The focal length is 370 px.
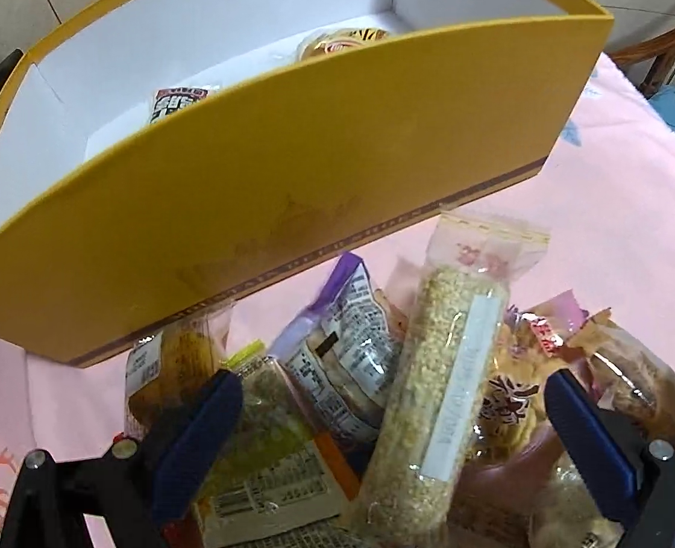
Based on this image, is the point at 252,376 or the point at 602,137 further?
the point at 602,137

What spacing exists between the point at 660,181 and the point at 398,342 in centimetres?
24.0

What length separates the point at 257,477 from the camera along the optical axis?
0.12 meters

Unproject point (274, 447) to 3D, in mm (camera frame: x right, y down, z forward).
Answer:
(-28, 72, 141)

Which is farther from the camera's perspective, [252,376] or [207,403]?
[252,376]

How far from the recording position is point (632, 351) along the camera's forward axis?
0.13m

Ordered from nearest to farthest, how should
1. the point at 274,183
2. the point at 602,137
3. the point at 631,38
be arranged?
the point at 274,183 → the point at 602,137 → the point at 631,38

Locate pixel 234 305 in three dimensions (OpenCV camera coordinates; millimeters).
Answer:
(-56, 17, 196)

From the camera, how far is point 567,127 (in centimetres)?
21.8

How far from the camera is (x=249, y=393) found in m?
0.17

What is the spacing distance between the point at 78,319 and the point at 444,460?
0.559 ft

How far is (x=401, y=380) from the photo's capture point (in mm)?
115

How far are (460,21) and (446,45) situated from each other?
0.16m

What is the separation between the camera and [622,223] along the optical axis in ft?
0.61

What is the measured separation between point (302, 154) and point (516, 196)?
146mm

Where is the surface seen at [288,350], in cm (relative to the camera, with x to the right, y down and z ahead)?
(-2.4, 3.6, 17.1)

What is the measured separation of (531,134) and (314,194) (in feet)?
0.38

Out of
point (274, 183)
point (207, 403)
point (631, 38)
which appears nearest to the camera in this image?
point (207, 403)

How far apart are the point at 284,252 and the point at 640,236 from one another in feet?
0.72

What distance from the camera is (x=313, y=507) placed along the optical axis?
0.12 metres

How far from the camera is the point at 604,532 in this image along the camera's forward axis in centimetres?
8.3

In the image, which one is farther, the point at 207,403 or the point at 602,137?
the point at 602,137

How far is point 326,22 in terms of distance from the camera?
28.6 cm
